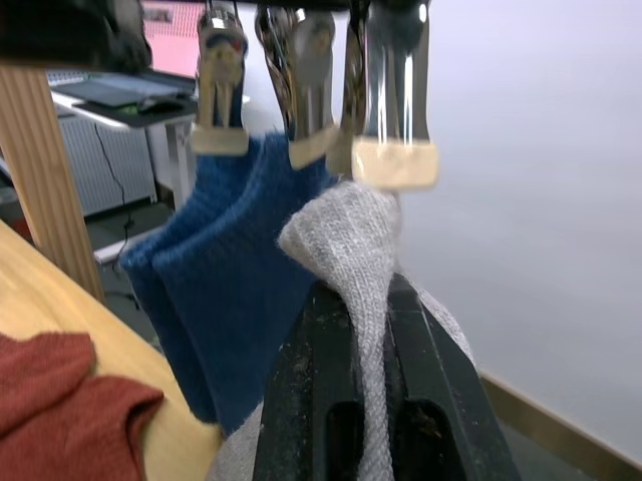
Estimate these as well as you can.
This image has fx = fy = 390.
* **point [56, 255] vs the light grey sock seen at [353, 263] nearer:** the light grey sock seen at [353, 263]
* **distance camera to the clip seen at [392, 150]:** 81 mm
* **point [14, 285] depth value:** 322 mm
